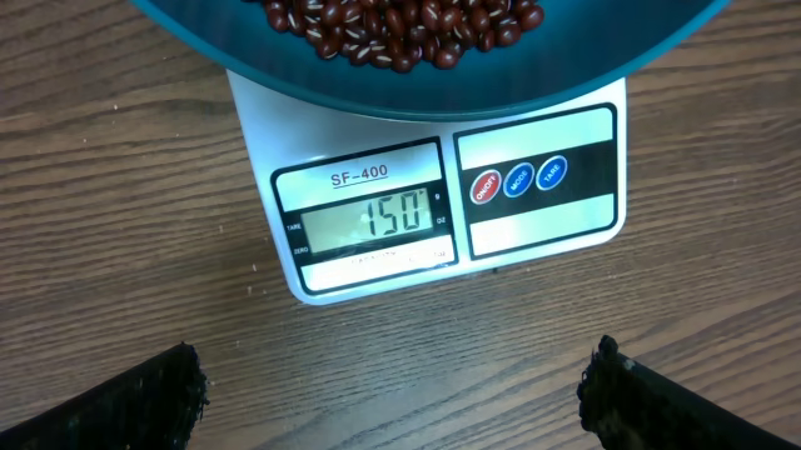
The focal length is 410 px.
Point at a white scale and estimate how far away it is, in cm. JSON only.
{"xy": [409, 204], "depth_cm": 17.1}
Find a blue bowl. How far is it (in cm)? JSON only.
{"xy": [598, 38], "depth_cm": 10.4}
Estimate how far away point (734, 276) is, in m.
0.21
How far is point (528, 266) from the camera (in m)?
0.20
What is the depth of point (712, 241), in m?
0.21
